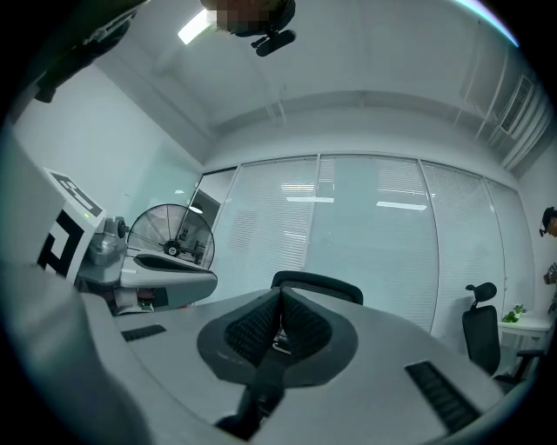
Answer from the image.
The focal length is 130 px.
Seen from the camera, the surface at x=243, y=215 lies further off than the surface at x=391, y=210 by about 20.8 in.
Seen from the camera, the surface at x=394, y=153 lies further off than the surface at x=359, y=272 by about 5.3 in.
Seen from the camera, the surface at x=204, y=140 lies further off than the surface at x=253, y=241 by about 37.0 in.
